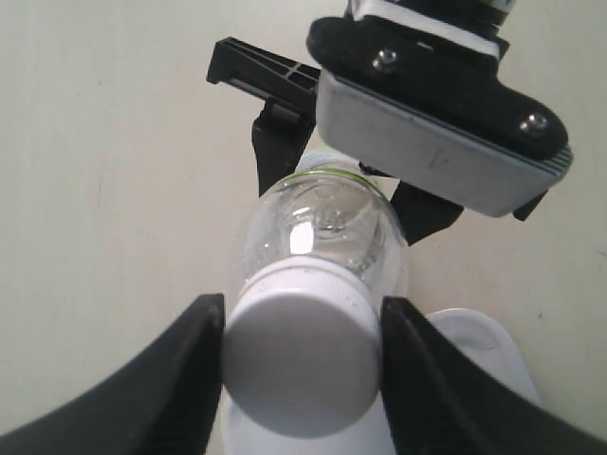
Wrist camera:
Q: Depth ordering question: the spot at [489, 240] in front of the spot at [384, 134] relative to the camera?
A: No
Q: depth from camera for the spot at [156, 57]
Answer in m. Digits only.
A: 0.436
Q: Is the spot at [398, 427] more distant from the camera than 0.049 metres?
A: Yes
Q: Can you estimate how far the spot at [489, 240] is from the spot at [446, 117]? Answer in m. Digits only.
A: 0.195
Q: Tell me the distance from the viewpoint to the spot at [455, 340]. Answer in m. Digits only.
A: 0.288
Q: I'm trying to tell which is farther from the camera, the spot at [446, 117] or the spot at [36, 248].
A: spot at [36, 248]
